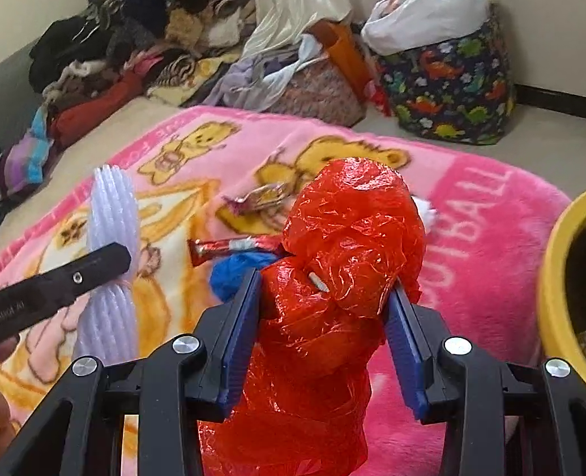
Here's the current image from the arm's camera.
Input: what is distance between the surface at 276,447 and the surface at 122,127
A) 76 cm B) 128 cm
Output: B
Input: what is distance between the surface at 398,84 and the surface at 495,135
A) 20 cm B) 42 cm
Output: B
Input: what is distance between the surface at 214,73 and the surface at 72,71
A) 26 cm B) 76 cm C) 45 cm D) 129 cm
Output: B
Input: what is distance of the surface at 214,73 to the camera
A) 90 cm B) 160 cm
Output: B
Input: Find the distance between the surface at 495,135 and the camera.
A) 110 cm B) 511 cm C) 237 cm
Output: A
